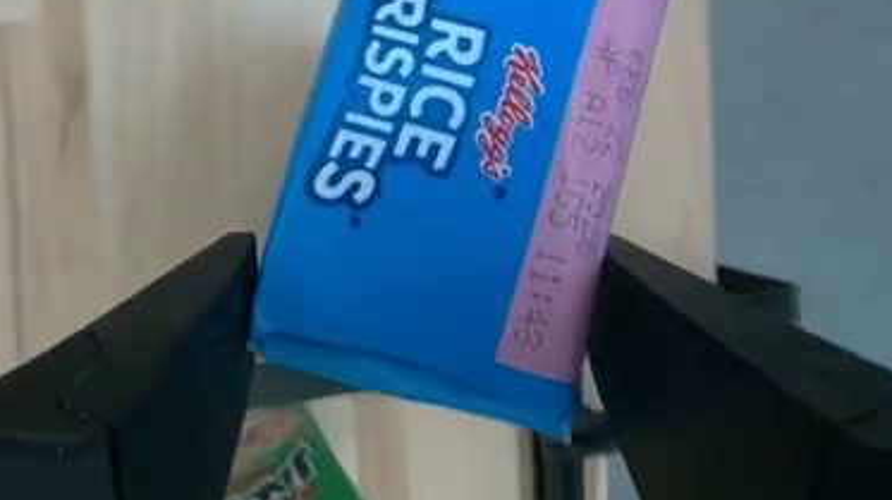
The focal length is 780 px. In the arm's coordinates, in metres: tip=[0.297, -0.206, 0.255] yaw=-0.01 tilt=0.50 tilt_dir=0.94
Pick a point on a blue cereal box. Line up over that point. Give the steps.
Blue cereal box: pixel (472, 116)
Where the gripper would land: (427, 270)
Gap right in the picture: about 0.001 m
Gap up in the picture: about 0.021 m
Picture right, in the arm's axes = (cos(yaw), sin(yaw)) = (cos(-0.01), sin(-0.01)) = (1.000, -0.010)
Picture up, in the arm's axes = (-sin(yaw), cos(yaw)) = (0.010, 1.000)
Move = gap right * picture right + gap up * picture up = 0.001 * (1.000, -0.010) + 0.021 * (0.010, 1.000) = (0.001, 0.021) m
New position = tip + move = (0.297, -0.206) + (0.001, 0.021) = (0.298, -0.185) m
Length of the move = sqrt(0.001^2 + 0.021^2) = 0.021 m
Lined up already (within 0.02 m)? 0.021 >= 0.02, so no
